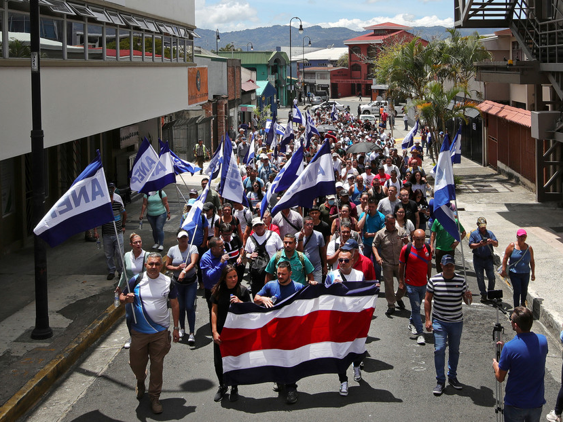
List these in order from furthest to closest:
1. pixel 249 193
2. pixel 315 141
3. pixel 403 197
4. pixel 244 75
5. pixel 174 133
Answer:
pixel 244 75 → pixel 174 133 → pixel 315 141 → pixel 249 193 → pixel 403 197

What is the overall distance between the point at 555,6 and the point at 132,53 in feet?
38.6

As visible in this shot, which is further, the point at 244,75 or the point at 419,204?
the point at 244,75

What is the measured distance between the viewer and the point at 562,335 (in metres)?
7.25

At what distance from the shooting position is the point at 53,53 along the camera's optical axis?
14561mm

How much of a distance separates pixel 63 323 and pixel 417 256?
5328 mm

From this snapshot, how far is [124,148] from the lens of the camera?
2349 cm

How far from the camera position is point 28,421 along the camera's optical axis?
800 centimetres

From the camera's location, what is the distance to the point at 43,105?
13430 millimetres

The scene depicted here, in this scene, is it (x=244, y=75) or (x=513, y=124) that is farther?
(x=244, y=75)

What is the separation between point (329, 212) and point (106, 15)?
7.83 m

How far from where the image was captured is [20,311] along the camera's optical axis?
38.3ft

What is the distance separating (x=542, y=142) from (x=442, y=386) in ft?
49.0

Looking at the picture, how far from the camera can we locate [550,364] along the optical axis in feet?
30.2

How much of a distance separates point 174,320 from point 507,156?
22.1m

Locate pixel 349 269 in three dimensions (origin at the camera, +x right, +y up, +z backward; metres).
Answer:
(0.85, -0.73, -9.13)

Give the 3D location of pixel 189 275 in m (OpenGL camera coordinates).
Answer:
(-1.23, -0.85, -9.81)

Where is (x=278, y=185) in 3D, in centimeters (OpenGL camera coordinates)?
(-4, 43, -1229)

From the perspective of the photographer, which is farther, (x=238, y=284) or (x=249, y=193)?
(x=249, y=193)

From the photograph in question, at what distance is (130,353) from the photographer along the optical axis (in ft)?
26.0

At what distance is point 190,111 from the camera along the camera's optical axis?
1324 inches

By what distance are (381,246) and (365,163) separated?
1162 cm

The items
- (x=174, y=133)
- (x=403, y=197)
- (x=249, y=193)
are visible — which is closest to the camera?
(x=403, y=197)
